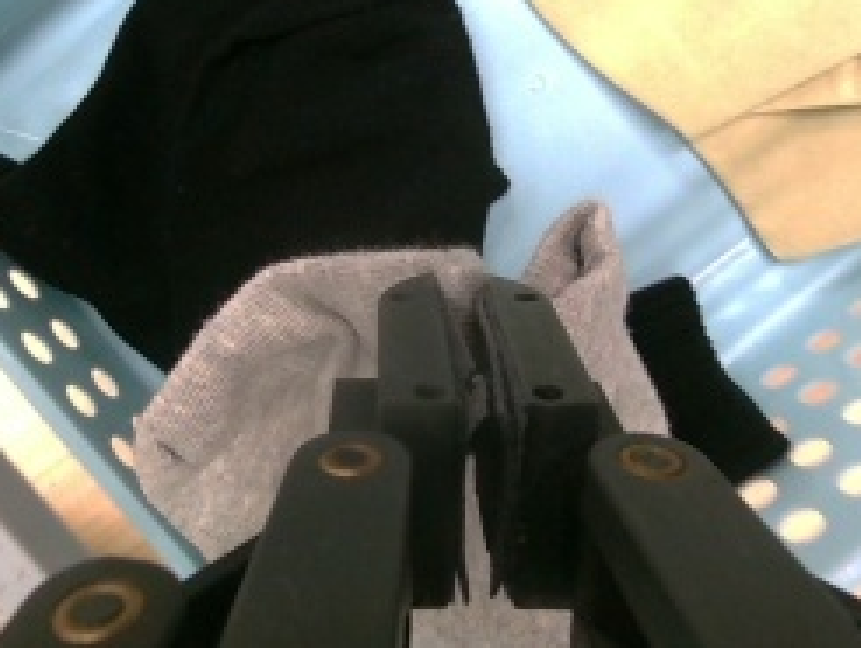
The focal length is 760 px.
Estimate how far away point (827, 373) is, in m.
0.19
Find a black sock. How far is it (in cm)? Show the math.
Pixel: (715, 422)
Opposite edges: (641, 292), (751, 471)
Apparent size = √((751 - 641)² + (471 - 292)²) = 210 px
Physical size ≈ 5.4 cm
Depth = focal length × physical size / apparent size = 760 × 5.4 / 210 = 19.5 cm
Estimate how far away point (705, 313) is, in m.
0.21
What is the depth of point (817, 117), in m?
0.21
